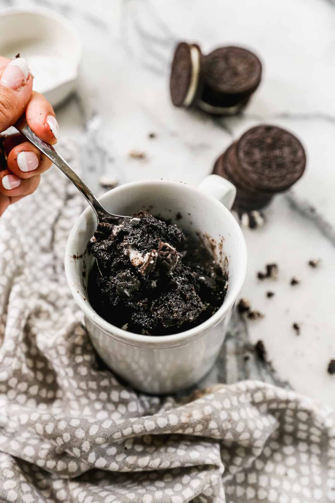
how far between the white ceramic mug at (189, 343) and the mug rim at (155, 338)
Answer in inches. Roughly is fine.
1 inch
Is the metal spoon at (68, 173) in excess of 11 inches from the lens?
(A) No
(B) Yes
B
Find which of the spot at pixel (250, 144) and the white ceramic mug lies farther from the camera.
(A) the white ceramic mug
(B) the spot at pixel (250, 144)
B
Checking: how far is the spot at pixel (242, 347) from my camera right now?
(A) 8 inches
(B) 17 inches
B
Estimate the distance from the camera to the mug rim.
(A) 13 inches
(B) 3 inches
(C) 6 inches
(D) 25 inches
A
